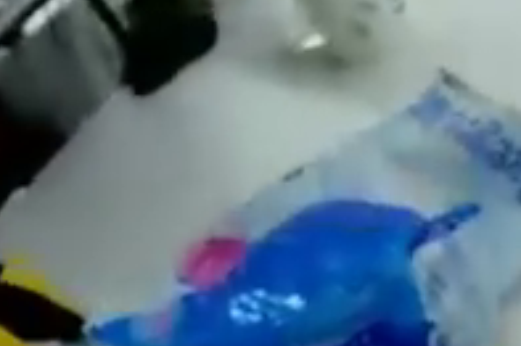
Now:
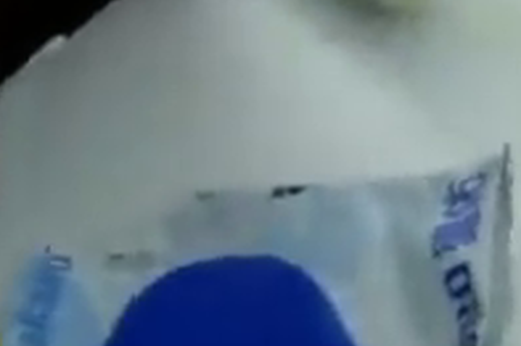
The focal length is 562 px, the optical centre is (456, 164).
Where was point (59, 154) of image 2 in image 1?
[74, 242]
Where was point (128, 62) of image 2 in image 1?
[121, 159]
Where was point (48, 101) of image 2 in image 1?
[48, 210]
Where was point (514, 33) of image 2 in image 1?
[449, 49]
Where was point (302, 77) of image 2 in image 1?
[289, 122]
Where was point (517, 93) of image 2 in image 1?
hidden
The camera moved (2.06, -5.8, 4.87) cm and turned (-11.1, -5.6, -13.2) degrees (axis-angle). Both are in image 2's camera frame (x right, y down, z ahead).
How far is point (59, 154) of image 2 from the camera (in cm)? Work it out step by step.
In image 1: (74, 242)
Lens distortion: too large to triangulate
Depth by eye ~ 27.6 cm
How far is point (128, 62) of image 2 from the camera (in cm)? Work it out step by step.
In image 1: (121, 159)
Lens distortion: too large to triangulate
Depth by eye ~ 31.9 cm
